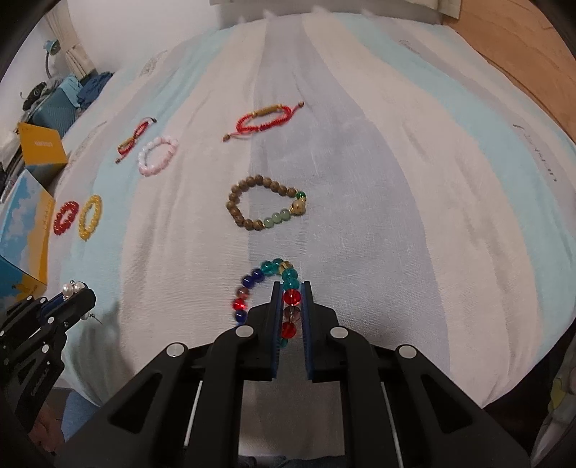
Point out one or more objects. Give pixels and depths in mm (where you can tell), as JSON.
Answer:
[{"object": "striped bedsheet", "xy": [396, 179], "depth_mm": 190}, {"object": "multicoloured bead bracelet", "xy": [268, 292]}]

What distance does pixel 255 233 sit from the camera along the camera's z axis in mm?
179

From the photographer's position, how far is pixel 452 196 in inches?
6.93

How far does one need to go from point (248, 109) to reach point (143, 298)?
10.45 inches

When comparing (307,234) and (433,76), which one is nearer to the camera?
(307,234)

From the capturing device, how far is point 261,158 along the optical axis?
0.706 feet

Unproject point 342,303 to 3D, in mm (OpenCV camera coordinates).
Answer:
(34, 48, 148)

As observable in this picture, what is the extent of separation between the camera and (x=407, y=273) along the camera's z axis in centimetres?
15.1

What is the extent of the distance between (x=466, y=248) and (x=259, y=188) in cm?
19.7

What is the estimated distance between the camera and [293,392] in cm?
12.2

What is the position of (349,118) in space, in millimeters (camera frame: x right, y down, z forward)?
(67, -142, 238)

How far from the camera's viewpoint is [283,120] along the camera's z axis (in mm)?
242

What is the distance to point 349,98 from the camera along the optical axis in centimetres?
26.5

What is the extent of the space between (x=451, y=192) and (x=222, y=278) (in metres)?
0.225

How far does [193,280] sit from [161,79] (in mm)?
696

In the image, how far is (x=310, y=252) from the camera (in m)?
0.168

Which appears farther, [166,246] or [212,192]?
[212,192]

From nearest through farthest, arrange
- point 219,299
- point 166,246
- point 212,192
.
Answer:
point 219,299 → point 166,246 → point 212,192
